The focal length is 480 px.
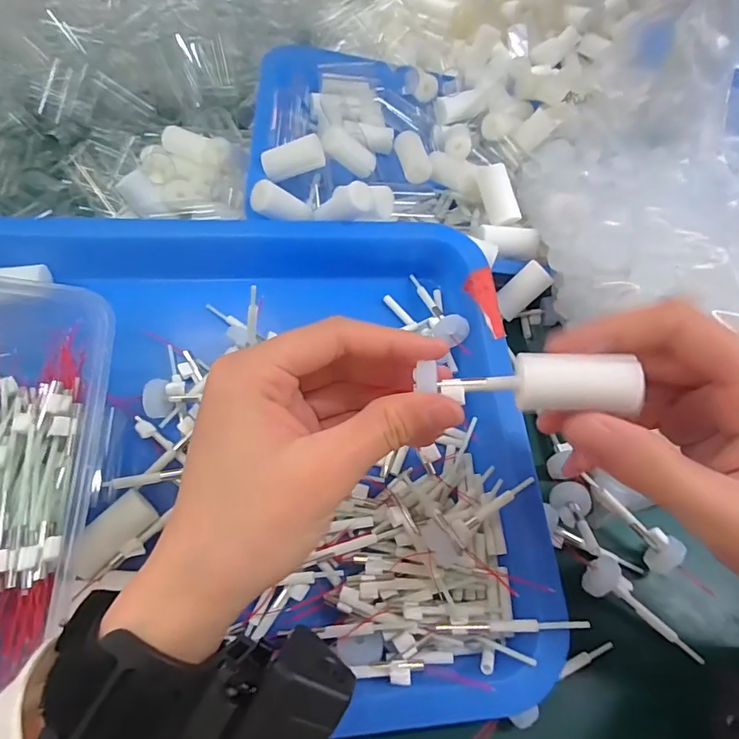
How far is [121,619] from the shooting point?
5.78 inches

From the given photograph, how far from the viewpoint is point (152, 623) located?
0.144 metres

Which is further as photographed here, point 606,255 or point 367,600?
point 606,255

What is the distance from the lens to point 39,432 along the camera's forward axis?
21.3 cm

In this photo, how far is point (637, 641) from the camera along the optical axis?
9.32 inches

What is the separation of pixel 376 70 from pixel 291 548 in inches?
15.48

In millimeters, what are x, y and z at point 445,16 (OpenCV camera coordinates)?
(80, -371, 508)

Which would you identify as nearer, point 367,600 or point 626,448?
point 626,448

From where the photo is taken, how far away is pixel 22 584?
189 mm

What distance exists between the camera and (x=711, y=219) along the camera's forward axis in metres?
0.263

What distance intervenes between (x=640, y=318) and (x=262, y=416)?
0.134 metres

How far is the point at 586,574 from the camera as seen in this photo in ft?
0.823

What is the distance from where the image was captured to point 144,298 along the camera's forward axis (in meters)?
0.297

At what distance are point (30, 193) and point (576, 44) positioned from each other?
1.856 feet

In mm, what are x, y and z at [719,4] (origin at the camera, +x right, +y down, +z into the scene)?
(215, -224, 297)

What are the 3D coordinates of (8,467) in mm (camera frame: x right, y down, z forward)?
(-152, 41, 204)

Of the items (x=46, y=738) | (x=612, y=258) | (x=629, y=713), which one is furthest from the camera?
(x=612, y=258)

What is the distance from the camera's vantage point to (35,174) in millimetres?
387

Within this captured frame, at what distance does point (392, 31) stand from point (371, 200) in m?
0.325

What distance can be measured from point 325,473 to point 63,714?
9.8 centimetres

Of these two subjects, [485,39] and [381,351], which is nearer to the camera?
[381,351]

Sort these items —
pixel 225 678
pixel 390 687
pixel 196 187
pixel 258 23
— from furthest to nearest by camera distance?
pixel 258 23 > pixel 196 187 > pixel 390 687 > pixel 225 678

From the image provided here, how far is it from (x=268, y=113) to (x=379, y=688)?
0.362m
